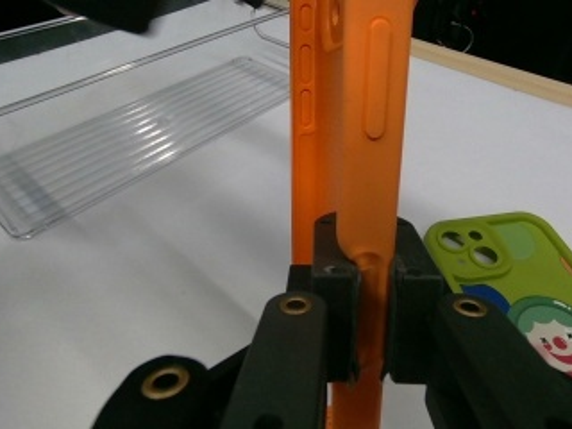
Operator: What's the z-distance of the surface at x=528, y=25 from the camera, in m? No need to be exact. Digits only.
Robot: 1.21
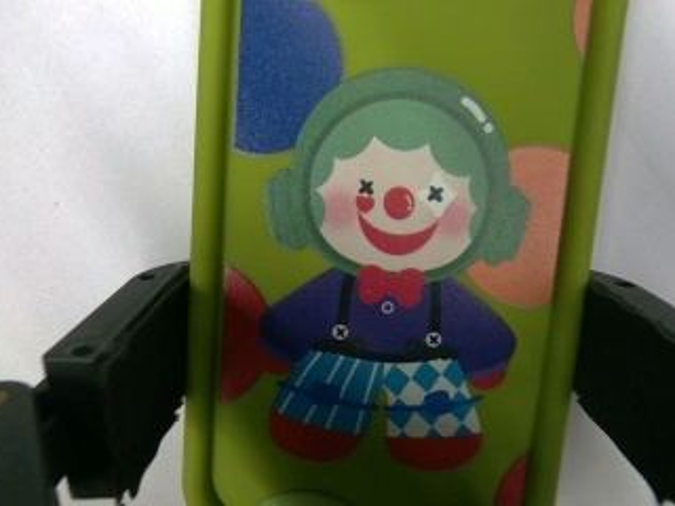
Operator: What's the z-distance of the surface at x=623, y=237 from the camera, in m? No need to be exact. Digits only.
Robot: 0.10
